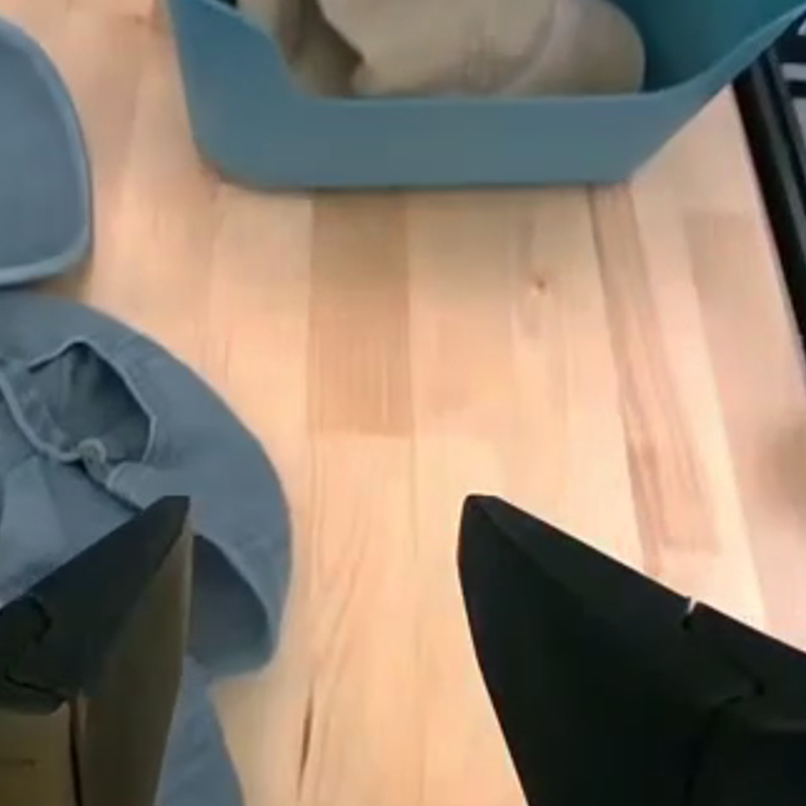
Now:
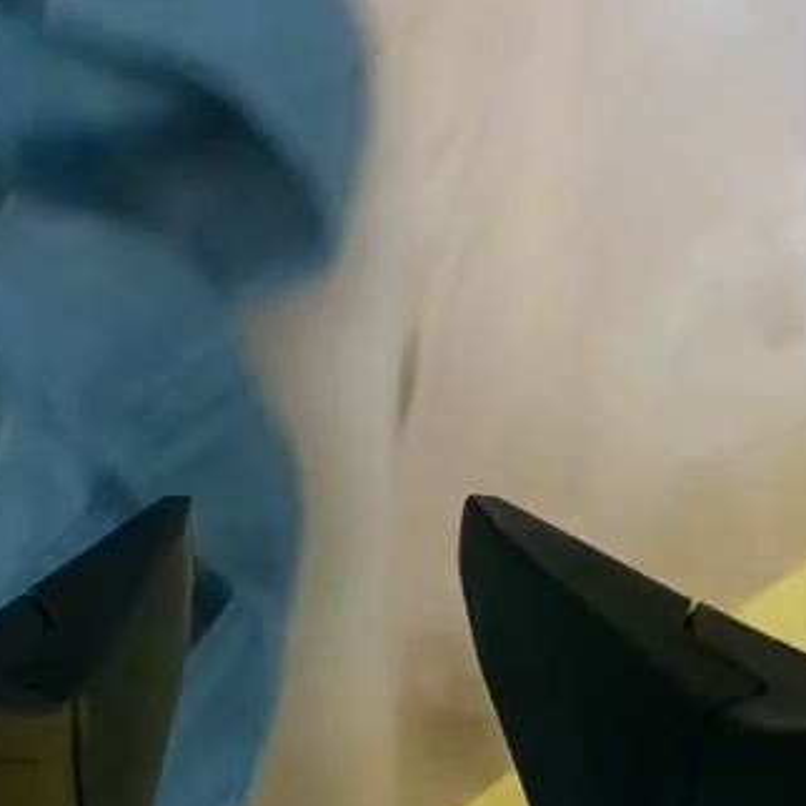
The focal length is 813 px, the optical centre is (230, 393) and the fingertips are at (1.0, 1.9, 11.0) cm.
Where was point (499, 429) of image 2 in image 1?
[362, 783]
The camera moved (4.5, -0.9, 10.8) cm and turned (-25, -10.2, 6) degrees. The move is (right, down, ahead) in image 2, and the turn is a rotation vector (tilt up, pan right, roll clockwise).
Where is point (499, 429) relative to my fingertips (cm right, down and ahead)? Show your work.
Match in image 1: (362, 783)
Lens distortion: too large to triangulate
Estimated depth: about 20.8 cm
Right of the camera = (x - centre x) * depth / focal length = (499 - 230) * 20.8 / 813 = 6.9 cm
Down from the camera = (y - centre y) * depth / focal length = (429 - 393) * 20.8 / 813 = 0.9 cm
Offset = (right, down, depth) - fingertips = (6.9, 0.9, 20.8) - (1.0, 1.9, 11.0) = (5.9, -1.0, 9.8) cm
Would the fingertips close on that exact spot? no
